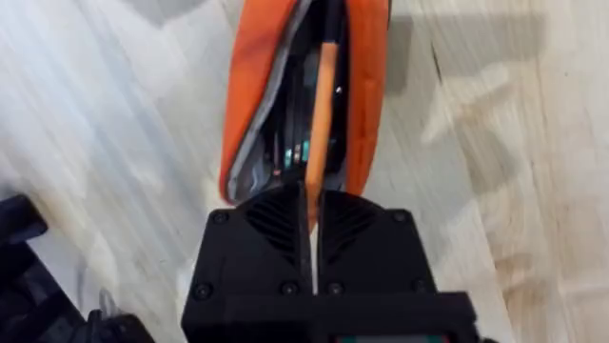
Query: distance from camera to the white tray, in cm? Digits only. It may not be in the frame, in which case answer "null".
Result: null
Query: What's the camera depth reading for the surface at (89, 45), in cm? Digits only.
Result: 29.0
Query: Which object has the greater depth, the surface at (536, 122) or the orange pen? It may not be in the frame, in which case answer "null".
Result: surface at (536, 122)
